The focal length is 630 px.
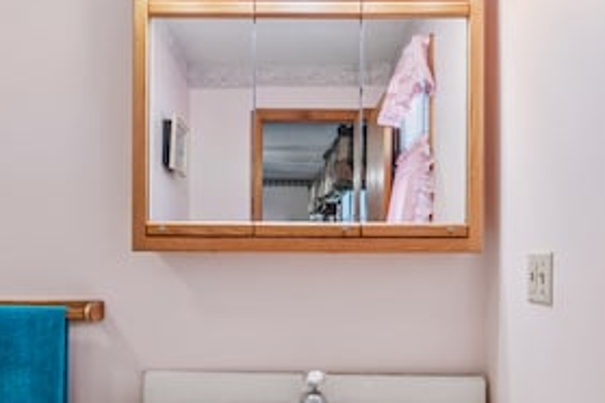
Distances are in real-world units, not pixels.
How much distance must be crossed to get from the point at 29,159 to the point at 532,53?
1258mm

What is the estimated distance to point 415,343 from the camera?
1.67m

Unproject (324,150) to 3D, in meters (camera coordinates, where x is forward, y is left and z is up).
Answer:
(1.64, -0.05, 0.12)

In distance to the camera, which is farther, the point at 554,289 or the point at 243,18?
the point at 243,18

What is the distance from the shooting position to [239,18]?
164cm

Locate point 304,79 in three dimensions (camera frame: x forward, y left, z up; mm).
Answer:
(1651, -4, 302)

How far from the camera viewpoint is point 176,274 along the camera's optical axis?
1.67 metres

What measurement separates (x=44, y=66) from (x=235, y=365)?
94 centimetres

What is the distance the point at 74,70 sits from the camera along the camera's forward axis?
5.62 feet

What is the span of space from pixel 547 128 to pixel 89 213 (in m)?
1.14

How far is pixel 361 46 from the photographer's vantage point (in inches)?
65.3

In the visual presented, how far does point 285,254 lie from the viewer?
1.68 metres

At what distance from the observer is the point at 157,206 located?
62.3 inches

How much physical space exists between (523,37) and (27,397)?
144 centimetres

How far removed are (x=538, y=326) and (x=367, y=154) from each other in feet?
1.96

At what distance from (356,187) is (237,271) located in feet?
1.27

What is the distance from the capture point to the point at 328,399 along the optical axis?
1615mm

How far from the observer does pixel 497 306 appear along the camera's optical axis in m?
1.58

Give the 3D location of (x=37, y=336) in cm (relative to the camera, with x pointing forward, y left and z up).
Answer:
(154, 67, -34)

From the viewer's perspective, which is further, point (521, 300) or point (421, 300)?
point (421, 300)

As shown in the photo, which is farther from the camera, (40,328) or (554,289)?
(40,328)
